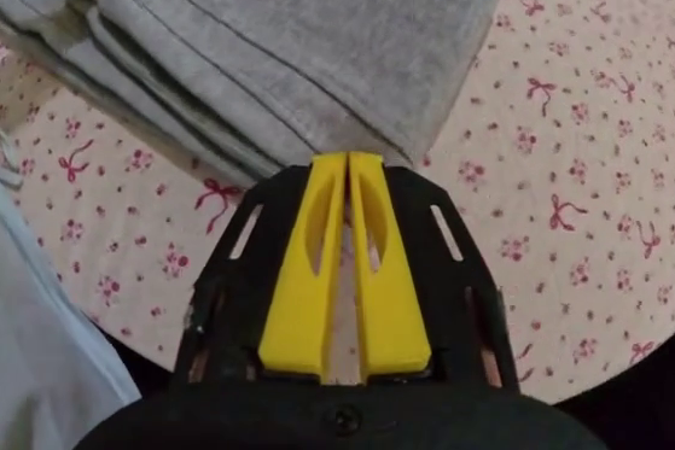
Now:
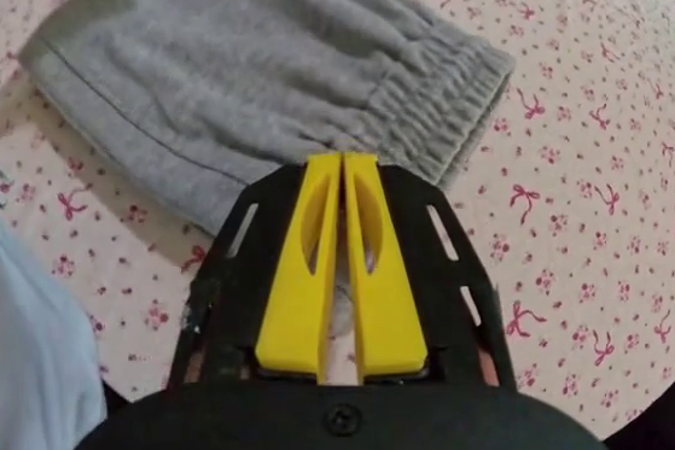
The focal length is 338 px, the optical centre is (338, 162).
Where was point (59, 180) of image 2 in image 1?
[58, 145]
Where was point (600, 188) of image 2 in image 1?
[614, 78]
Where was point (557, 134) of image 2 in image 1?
[561, 29]
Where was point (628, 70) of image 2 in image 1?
out of view
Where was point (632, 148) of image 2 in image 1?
[637, 42]
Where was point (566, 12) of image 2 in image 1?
out of view
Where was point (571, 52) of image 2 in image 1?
out of view
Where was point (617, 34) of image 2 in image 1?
out of view
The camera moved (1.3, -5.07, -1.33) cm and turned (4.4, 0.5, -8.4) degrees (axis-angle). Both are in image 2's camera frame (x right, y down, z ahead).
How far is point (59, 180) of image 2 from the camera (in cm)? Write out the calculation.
In image 1: (58, 145)
Lens distortion: too large to triangulate
Depth by eye ≈ 26.2 cm
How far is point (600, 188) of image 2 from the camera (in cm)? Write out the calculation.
In image 1: (614, 78)
Lens distortion: too large to triangulate
Depth by eye ≈ 29.7 cm
